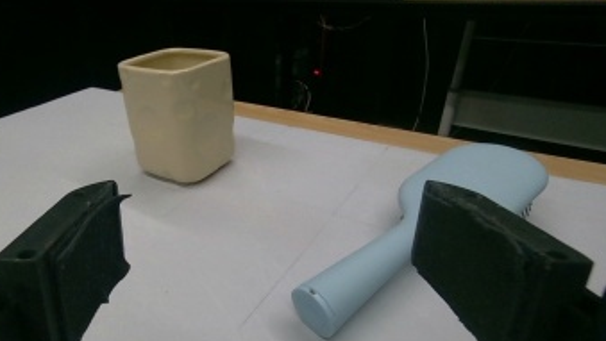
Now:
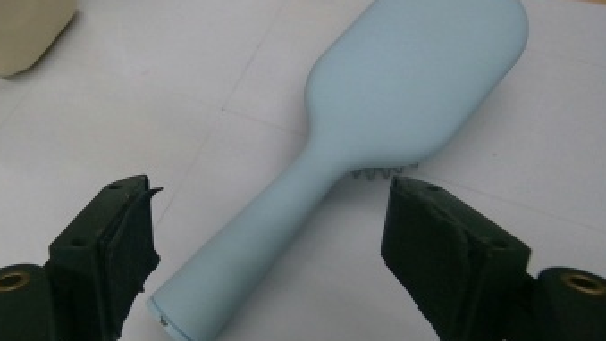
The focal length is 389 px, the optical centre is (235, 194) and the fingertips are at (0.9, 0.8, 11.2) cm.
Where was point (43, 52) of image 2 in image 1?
[209, 174]
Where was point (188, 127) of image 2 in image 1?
[309, 221]
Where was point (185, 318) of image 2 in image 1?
[327, 292]
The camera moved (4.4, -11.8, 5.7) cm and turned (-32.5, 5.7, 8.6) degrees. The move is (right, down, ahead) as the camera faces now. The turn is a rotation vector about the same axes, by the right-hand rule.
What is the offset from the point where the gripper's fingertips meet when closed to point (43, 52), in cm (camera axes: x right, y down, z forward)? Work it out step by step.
Same point in image 1: (209, 174)
Lens distortion: small
With the camera's turn undone = (209, 174) rotated by (32.5, -5.7, -8.6) degrees = (135, -75)
Shift in y = -75 - 52 = -127 px
Pixels from centre = -75 - 194 = -269 px
Depth = (focal length × move down - pixels from centre × move ahead) / shift = (389 × (-11.8) - (-269) × 5.7) / (-127) = (-4590.2 - (-1533.3)) / (-127) = -3056.9 / (-127) = 24.1 cm
Right of the camera = (x - centre x) × depth / focal length = (43 - 235) × 24.1 / 389 = -11.9 cm
Down from the camera = (y - centre y) × depth / focal length = (52 - 194) × 24.1 / 389 = -8.8 cm
Offset = (right, down, depth) - fingertips = (-11.9, -8.8, 24.1) - (0.9, 0.8, 11.2) = (-12.8, -9.6, 12.9) cm
Between the fingers? no
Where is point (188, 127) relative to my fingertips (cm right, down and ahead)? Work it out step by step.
Same point in image 1: (309, 221)
Lens distortion: small
With the camera's turn undone = (309, 221) rotated by (32.5, -5.7, -8.6) degrees = (261, -26)
Shift in y = -26 - 127 = -153 px
Pixels from centre = -26 - 194 = -220 px
Depth = (focal length × move down - pixels from centre × move ahead) / shift = (389 × (-11.8) - (-220) × 5.7) / (-153) = (-4590.2 - (-1254)) / (-153) = -3336.2 / (-153) = 21.8 cm
Right of the camera = (x - centre x) × depth / focal length = (188 - 235) × 21.8 / 389 = -2.6 cm
Down from the camera = (y - centre y) × depth / focal length = (127 - 194) × 21.8 / 389 = -3.8 cm
Offset = (right, down, depth) - fingertips = (-2.6, -3.8, 21.8) - (0.9, 0.8, 11.2) = (-3.5, -4.6, 10.6) cm
Between the fingers? no
